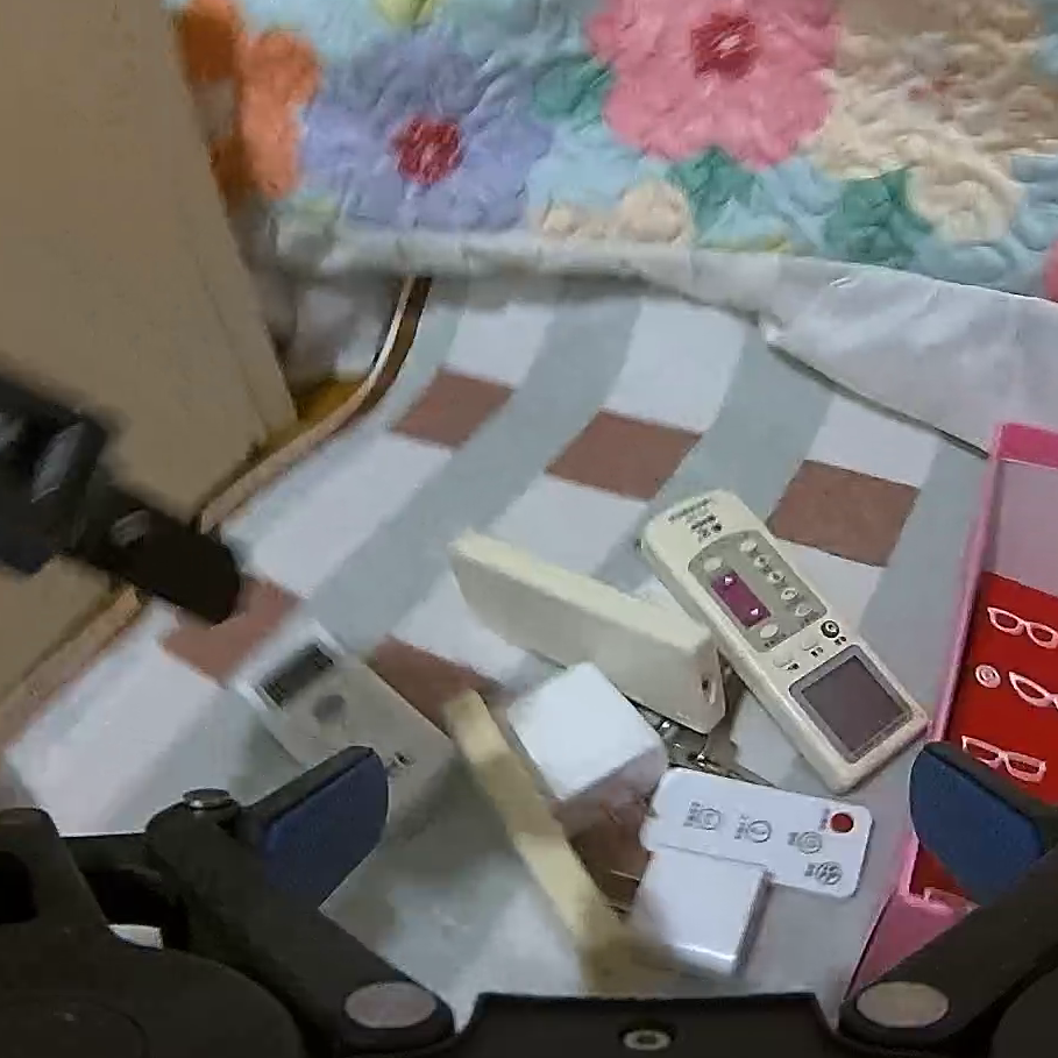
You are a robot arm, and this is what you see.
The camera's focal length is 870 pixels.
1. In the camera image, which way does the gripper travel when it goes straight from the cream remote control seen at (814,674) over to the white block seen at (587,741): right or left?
left
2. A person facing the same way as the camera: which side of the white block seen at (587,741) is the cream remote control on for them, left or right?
right
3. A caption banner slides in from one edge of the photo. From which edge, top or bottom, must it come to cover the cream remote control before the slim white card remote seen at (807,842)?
top
